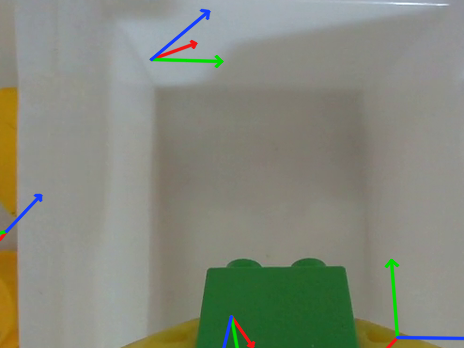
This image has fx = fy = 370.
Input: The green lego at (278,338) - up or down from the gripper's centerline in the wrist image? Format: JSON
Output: {"estimate": "up"}
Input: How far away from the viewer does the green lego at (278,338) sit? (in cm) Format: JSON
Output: {"estimate_cm": 7.1}
